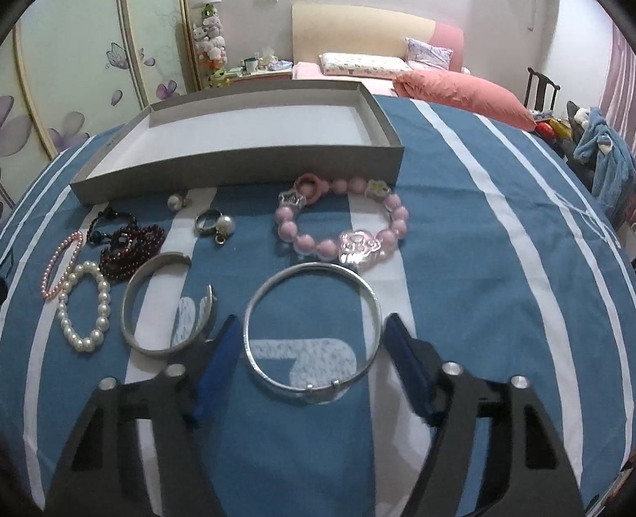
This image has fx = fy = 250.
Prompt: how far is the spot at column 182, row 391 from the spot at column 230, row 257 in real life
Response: about 9.5 centimeters

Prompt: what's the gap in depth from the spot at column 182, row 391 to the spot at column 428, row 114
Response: about 23.8 centimeters

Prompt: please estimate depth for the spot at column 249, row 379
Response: about 10.6 centimeters

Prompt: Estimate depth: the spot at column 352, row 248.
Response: about 14.1 centimeters

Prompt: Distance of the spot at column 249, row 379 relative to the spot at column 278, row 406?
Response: about 1.9 centimeters

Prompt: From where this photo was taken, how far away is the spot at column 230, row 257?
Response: about 14.7 centimeters

